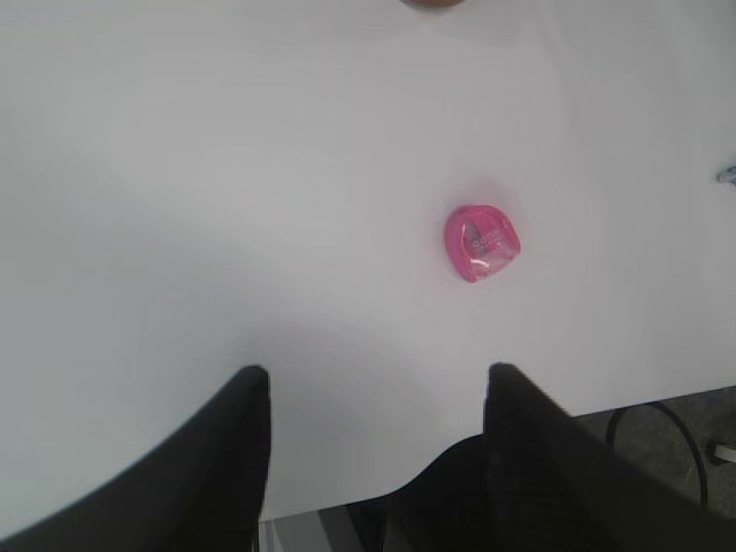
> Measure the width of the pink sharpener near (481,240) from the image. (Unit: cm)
3.9 cm
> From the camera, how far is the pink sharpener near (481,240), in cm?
31.1 cm
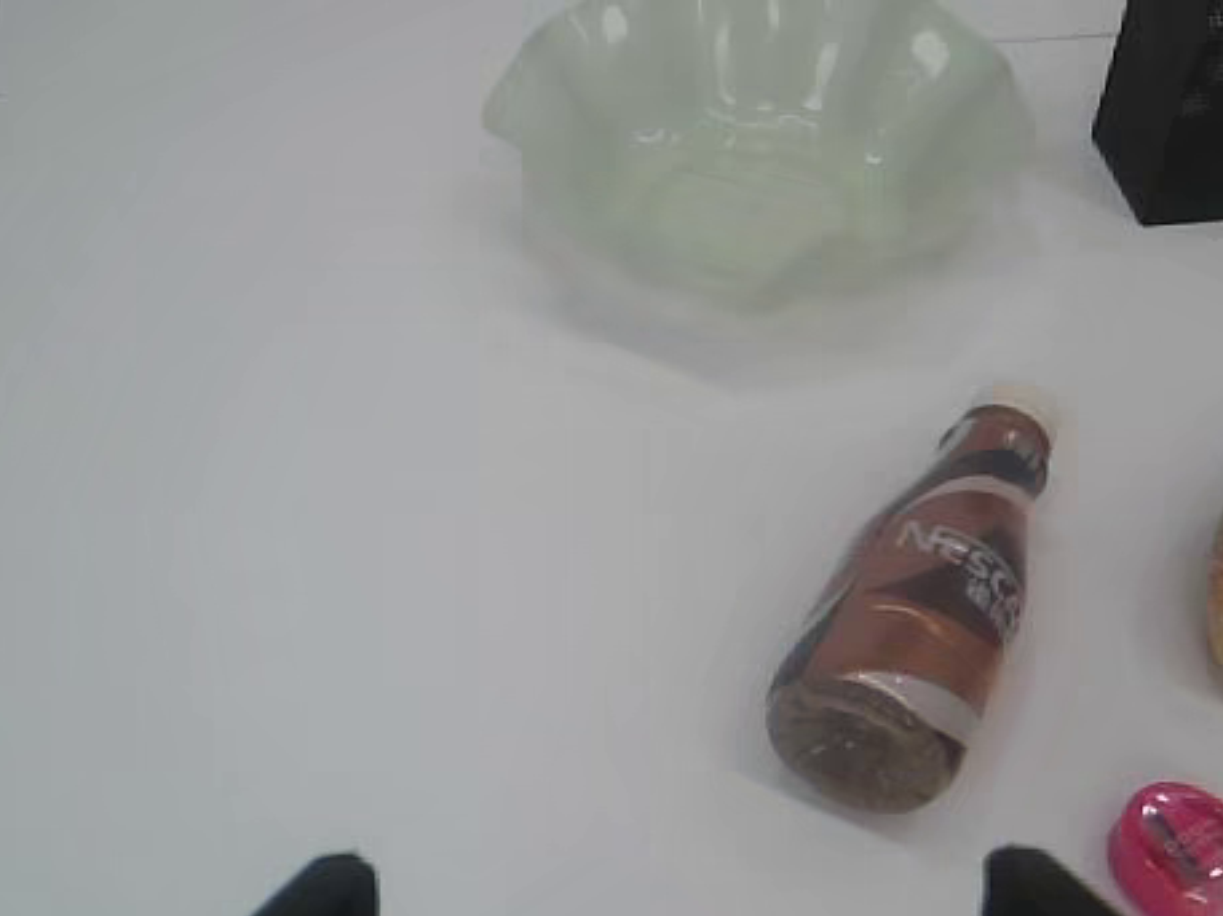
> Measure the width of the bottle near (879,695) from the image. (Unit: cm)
5.2 cm
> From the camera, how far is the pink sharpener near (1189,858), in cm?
36.8 cm
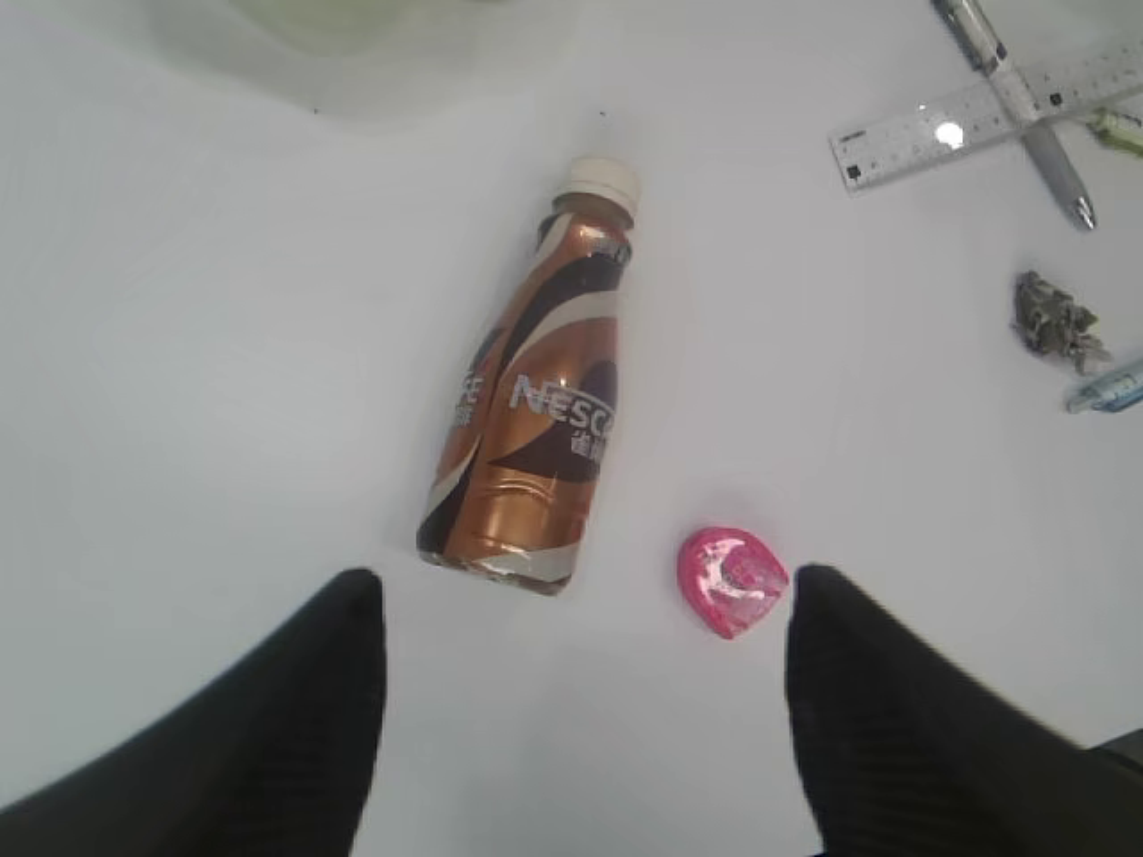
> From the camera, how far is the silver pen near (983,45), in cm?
39.9 cm
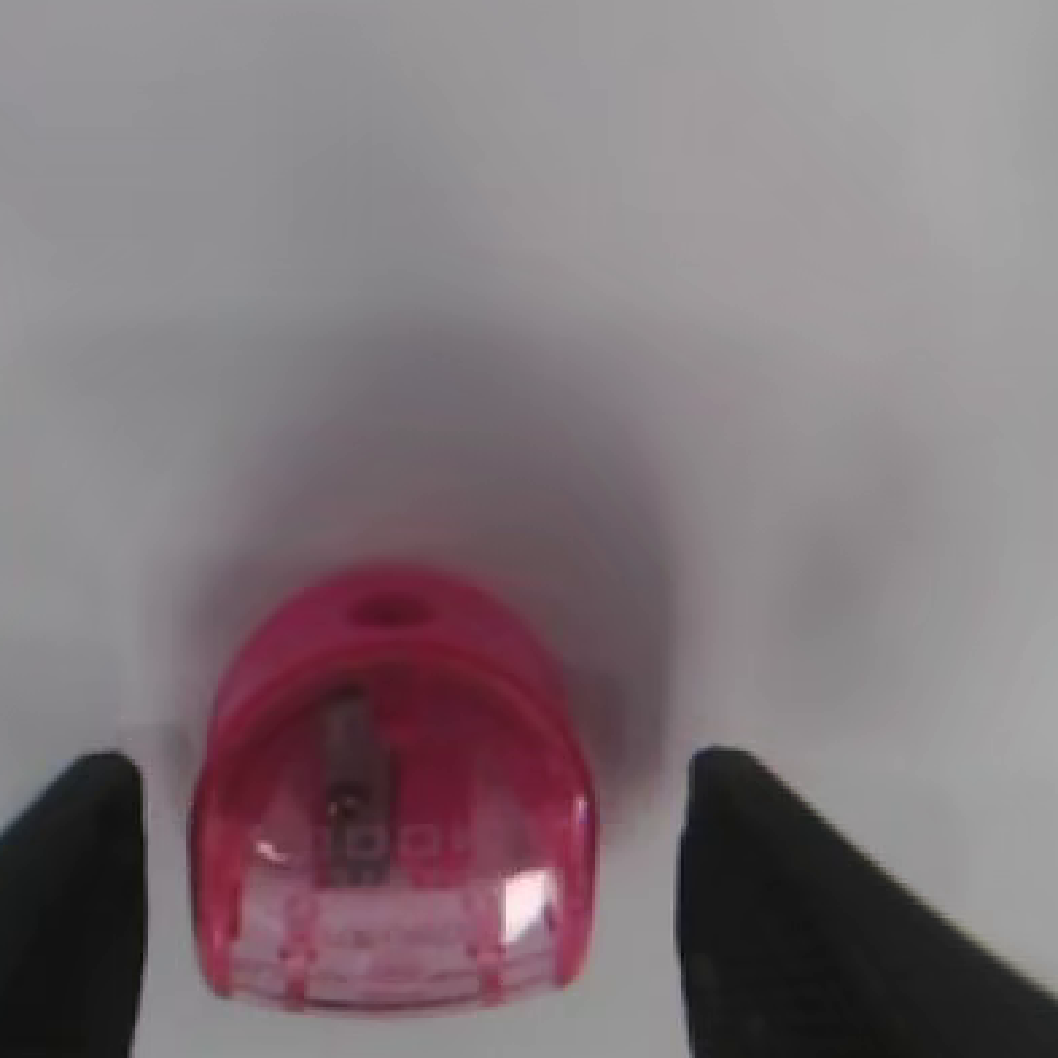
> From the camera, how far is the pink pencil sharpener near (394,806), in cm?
11.5 cm
